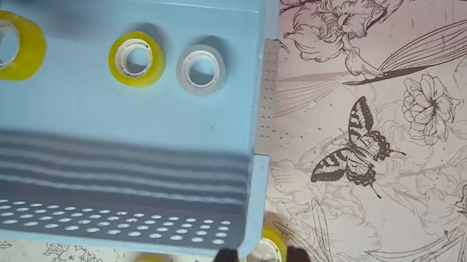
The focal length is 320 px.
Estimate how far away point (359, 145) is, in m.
0.306
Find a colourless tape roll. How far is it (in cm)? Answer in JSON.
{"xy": [199, 69], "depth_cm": 31.4}
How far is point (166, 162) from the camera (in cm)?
29.9
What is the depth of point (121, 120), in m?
0.306
